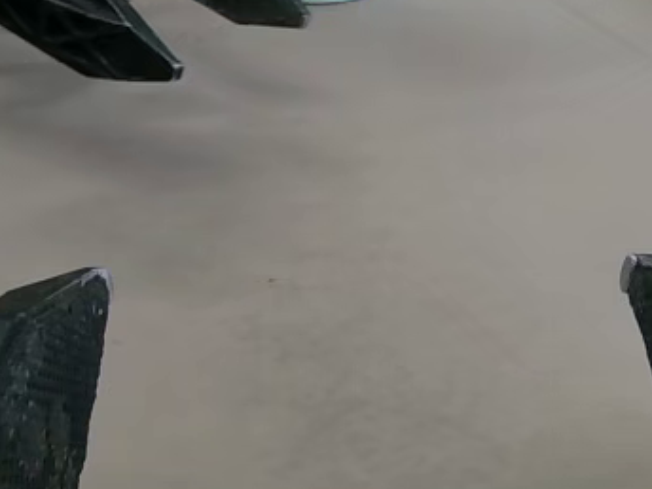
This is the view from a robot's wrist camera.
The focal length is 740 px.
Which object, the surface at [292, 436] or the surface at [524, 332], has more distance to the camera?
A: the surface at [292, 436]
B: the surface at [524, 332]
B: the surface at [524, 332]
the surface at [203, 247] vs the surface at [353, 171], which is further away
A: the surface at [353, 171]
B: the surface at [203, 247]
A: the surface at [353, 171]
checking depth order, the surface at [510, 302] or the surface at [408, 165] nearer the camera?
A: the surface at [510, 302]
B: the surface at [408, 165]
A: the surface at [510, 302]
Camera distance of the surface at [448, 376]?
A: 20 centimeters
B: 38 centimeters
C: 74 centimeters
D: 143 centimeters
A: 20 centimeters
